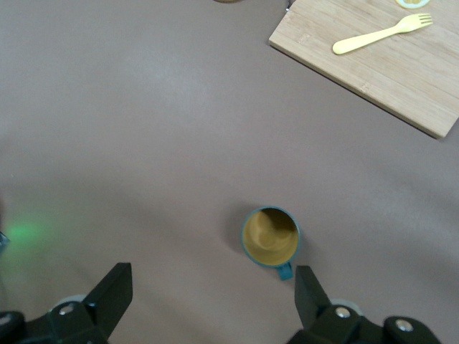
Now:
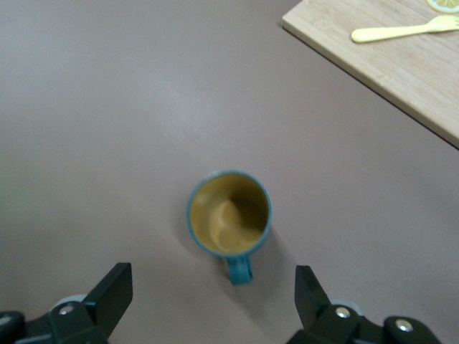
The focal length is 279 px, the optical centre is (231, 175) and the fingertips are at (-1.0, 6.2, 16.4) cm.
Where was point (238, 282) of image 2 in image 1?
[285, 278]
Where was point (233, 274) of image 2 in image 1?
[281, 274]
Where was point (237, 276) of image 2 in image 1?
[284, 275]
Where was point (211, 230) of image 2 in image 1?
[253, 236]
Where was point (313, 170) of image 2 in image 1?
[319, 175]
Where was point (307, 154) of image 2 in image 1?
[312, 161]
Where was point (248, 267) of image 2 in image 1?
[290, 268]
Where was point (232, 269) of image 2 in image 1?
[280, 272]
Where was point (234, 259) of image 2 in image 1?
[280, 266]
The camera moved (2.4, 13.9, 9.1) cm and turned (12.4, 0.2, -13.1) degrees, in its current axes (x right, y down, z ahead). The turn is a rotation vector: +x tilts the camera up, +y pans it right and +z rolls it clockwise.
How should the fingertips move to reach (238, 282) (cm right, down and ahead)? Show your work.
In image 1: (285, 278)
Lens distortion: small
Without the rotation = (285, 278) rotated by (-12.4, -0.2, 13.1) degrees = (255, 364)
Shift in y = 364 - 282 = 82 px
Pixels from centre = 364 - 175 = 189 px
Depth = (focal length * move down - pixels from centre * move ahead) / shift = (279 * 13.9 - 189 * 9.1) / 82 = (3878.1 - 1719.9) / 82 = 2158.2 / 82 = 26.3 cm
Right of the camera = (x - centre x) * depth / focal length = (238 - 231) * 26.3 / 279 = 0.7 cm
Down from the camera = (y - centre y) * depth / focal length = (282 - 175) * 26.3 / 279 = 10.1 cm
Offset = (right, down, depth) - fingertips = (0.7, 10.1, 26.3) - (-1.0, 6.2, 16.4) = (1.7, 3.9, 9.9) cm
If I closed now, would that point be between the fingertips? no
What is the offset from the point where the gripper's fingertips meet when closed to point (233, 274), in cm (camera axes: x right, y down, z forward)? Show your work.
In image 1: (281, 274)
Lens distortion: small
Without the rotation = (281, 274) rotated by (-12.4, -0.2, 13.1) degrees = (252, 359)
Shift in y = 359 - 274 = 85 px
Pixels from centre = 359 - 175 = 184 px
Depth = (focal length * move down - pixels from centre * move ahead) / shift = (279 * 13.9 - 184 * 9.1) / 85 = (3878.1 - 1674.4) / 85 = 2203.7 / 85 = 25.9 cm
Right of the camera = (x - centre x) * depth / focal length = (233 - 231) * 25.9 / 279 = 0.2 cm
Down from the camera = (y - centre y) * depth / focal length = (274 - 175) * 25.9 / 279 = 9.2 cm
Offset = (right, down, depth) - fingertips = (0.2, 9.2, 25.9) - (-1.0, 6.2, 16.4) = (1.2, 3.0, 9.5) cm
If I closed now, would that point be between the fingertips? no
